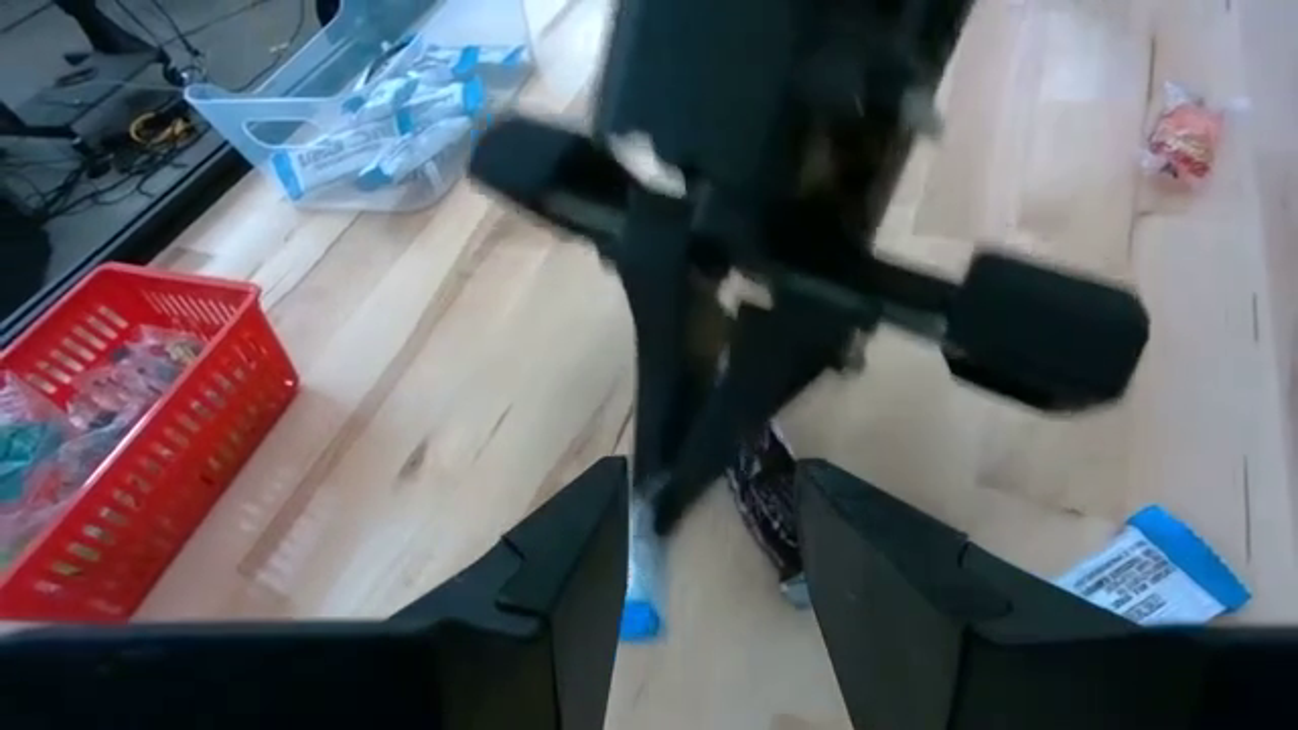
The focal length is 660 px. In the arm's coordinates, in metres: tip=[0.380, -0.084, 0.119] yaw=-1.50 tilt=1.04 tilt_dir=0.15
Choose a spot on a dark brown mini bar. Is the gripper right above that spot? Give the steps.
Dark brown mini bar: pixel (765, 499)
Where the gripper would land: (746, 681)
Gap right in the image: about 0.012 m
Gap up in the image: about 0.057 m
Image right, in the arm's axes = (cos(yaw), sin(yaw)) = (cos(-1.50), sin(-1.50)) = (0.071, -0.997)
Image up, in the arm's axes = (-sin(yaw), cos(yaw)) = (0.997, 0.071)
Move = gap right * image right + gap up * image up = 0.012 * (0.071, -0.997) + 0.057 * (0.997, 0.071) = (0.058, -0.008) m
Target = tip + move = (0.380, -0.084) + (0.058, -0.008) = (0.438, -0.092) m
Length of the move = sqrt(0.058^2 + (-0.008)^2) = 0.059 m
Lined up (within 0.02 m)? 0.059 >= 0.02, so no
